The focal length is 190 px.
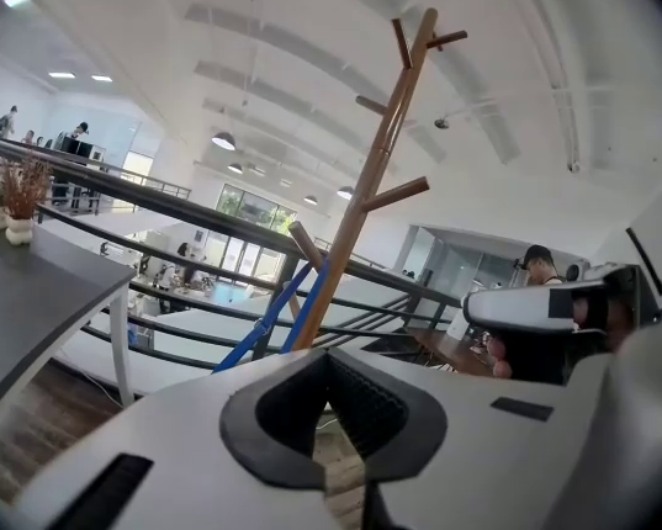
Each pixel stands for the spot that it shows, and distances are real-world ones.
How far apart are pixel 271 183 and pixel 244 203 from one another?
1.23m

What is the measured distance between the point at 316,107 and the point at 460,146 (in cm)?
302.1

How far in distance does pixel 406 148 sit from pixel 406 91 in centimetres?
426.4

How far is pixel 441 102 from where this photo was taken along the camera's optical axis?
2.03m

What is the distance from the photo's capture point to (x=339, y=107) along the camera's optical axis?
3078 mm

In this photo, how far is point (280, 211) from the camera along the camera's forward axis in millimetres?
6529

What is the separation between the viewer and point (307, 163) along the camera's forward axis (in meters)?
5.49

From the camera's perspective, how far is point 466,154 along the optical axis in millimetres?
2772

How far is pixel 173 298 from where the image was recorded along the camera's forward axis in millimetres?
668

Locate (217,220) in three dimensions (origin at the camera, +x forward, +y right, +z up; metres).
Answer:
(0.645, -0.442, 0.173)

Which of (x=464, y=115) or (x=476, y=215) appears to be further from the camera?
(x=476, y=215)

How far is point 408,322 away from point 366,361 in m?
3.93

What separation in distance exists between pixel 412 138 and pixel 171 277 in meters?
6.52

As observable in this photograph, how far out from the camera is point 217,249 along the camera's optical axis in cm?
618.4

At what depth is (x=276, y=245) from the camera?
0.77 meters

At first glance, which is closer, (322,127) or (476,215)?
(476,215)

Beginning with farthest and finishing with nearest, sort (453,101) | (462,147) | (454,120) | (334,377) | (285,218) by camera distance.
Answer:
(285,218), (462,147), (454,120), (453,101), (334,377)

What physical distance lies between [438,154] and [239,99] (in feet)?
15.11

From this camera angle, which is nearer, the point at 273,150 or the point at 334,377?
the point at 334,377

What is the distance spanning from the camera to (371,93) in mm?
2457

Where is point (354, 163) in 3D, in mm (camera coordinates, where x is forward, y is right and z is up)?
(4878, 680, 2908)

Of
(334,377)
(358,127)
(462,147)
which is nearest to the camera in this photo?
(334,377)

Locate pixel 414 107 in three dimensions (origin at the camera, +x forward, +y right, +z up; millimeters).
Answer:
(2387, 1425, 2622)
